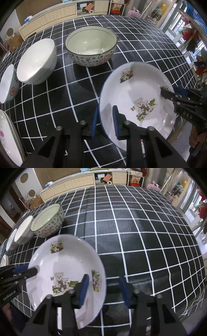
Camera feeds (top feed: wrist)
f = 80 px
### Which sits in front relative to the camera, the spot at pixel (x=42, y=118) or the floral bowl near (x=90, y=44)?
spot at pixel (x=42, y=118)

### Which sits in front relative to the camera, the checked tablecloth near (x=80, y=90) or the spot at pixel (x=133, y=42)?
checked tablecloth near (x=80, y=90)

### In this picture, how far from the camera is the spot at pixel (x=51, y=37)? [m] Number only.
0.209

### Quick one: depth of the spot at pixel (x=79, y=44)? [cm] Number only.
16.4

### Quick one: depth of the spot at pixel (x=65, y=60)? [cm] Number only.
17.7

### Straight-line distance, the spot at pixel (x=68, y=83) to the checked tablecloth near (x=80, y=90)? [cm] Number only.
3.2

